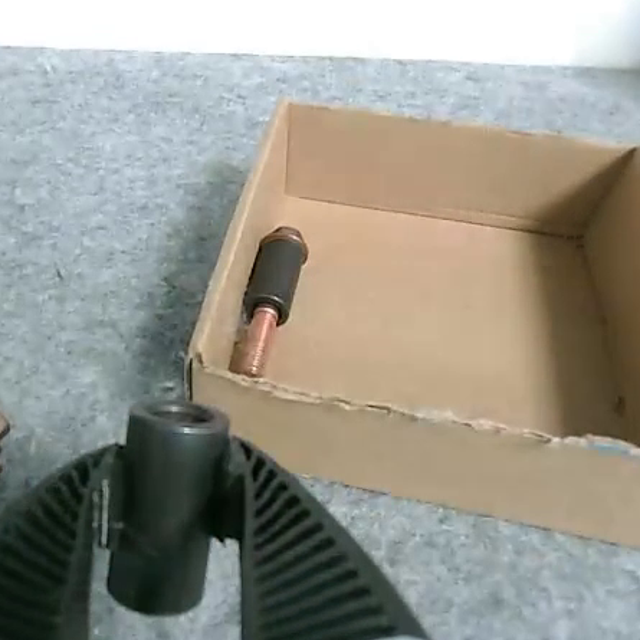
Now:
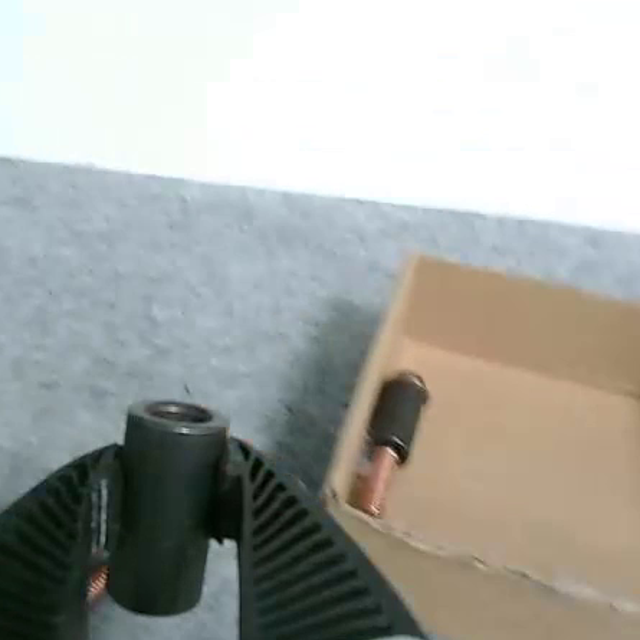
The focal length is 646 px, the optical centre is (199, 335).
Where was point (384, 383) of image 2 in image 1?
[260, 242]
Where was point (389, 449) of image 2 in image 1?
[268, 309]
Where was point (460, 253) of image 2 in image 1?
[341, 102]
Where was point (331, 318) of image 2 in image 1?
[210, 183]
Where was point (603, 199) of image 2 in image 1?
[481, 29]
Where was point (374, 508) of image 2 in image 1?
[252, 369]
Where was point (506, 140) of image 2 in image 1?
out of view
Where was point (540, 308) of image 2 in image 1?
[412, 146]
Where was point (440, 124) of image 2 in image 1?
out of view
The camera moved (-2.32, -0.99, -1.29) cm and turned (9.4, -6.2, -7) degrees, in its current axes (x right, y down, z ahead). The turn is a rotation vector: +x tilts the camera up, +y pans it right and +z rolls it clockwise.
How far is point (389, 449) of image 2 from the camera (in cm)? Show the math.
Match in image 1: (268, 309)
Lens distortion: small
Without the rotation = (268, 309) rotated by (-9.4, 6.2, 7) degrees = (337, 429)
Shift in x = 337 - 389 = -52 px
Pixels from centre = 337 - 199 = 138 px
Depth = (focal length * move right - pixels from centre * move ahead) / shift = (646 * (-2.32) - 138 * (-1.29)) / (-52) = (-1498.72 - (-178.02)) / (-52) = -1320.7 / (-52) = 25.4 cm
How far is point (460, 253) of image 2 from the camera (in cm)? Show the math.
Match in image 1: (341, 102)
Lens distortion: small
Without the rotation = (341, 102) rotated by (-9.4, 6.2, 7) degrees = (430, 233)
Shift in x = 430 - 460 = -30 px
Pixels from centre = 430 - 199 = 231 px
Depth = (focal length * move right - pixels from centre * move ahead) / shift = (646 * (-2.32) - 231 * (-1.29)) / (-30) = (-1498.72 - (-297.99)) / (-30) = -1200.73 / (-30) = 40.0 cm
